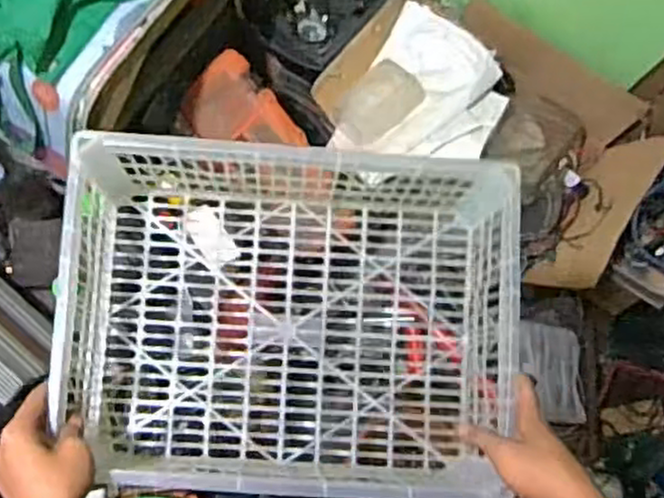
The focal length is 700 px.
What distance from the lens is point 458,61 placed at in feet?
4.602

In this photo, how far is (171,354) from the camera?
0.729 meters

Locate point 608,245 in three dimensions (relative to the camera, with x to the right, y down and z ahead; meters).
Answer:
(0.528, 0.000, 1.382)

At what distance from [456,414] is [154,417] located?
32.3cm

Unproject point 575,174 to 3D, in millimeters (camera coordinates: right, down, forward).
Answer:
(526, -152, 1577)

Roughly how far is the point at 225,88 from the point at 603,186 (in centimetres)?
77.3

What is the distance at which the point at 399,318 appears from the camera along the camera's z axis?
0.764 metres

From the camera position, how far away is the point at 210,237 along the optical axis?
30.12 inches

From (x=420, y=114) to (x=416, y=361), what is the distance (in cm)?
74.0

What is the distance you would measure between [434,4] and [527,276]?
1.945ft

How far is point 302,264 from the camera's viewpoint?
769 mm

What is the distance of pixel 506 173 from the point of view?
0.662 metres

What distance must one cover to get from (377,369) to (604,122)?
1.021 metres

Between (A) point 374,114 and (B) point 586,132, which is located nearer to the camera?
(A) point 374,114

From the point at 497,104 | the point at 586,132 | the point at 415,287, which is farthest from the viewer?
the point at 586,132

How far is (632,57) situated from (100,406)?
3.874ft

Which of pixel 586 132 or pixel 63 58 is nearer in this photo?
pixel 63 58

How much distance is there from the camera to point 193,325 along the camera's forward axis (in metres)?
0.739

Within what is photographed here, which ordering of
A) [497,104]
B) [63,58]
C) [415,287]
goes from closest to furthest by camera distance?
[415,287]
[63,58]
[497,104]

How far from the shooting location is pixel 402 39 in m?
1.466

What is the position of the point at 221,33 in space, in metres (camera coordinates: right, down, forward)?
(-0.236, -0.444, 1.530)

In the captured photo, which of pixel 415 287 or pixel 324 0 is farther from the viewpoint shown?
pixel 324 0

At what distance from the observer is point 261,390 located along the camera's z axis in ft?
2.409
